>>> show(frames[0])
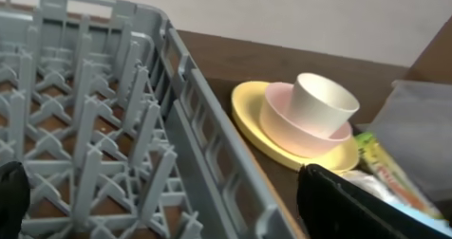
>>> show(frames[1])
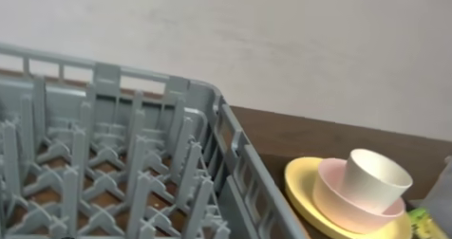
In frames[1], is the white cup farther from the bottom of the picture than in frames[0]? no
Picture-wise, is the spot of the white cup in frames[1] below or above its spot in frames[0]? below
